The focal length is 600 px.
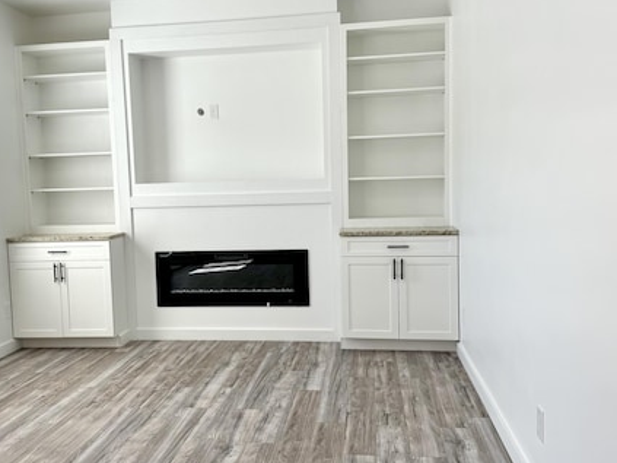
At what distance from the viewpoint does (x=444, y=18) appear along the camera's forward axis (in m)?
4.50

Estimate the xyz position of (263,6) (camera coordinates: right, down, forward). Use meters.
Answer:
(-0.36, -1.74, 4.60)

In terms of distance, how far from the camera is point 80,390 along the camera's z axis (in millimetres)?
3730

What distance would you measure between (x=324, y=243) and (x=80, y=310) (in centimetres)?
201

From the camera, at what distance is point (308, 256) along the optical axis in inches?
189

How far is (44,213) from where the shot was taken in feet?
16.8

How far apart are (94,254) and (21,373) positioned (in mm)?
1010

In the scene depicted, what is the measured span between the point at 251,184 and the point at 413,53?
1.62m

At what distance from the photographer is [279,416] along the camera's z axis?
3.26 m

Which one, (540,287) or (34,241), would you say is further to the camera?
(34,241)

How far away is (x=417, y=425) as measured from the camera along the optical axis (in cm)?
314

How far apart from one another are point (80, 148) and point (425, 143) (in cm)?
294

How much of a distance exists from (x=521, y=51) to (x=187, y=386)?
2.70m

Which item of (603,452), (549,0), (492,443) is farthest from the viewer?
(492,443)

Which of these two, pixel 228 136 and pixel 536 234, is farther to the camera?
pixel 228 136

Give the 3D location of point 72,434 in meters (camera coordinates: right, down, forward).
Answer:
(-1.24, 1.06, 3.05)

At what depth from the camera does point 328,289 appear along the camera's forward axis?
15.7ft

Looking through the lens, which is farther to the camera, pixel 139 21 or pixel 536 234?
pixel 139 21

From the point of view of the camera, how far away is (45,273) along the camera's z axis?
4.61 metres

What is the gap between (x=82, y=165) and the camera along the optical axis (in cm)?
512

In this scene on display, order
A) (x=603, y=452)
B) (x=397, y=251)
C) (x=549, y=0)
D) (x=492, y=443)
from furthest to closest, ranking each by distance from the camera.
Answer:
(x=397, y=251) → (x=492, y=443) → (x=549, y=0) → (x=603, y=452)

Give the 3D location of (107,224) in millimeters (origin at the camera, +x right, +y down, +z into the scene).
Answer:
(-1752, -63, 5064)

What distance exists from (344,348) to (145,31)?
9.72 feet
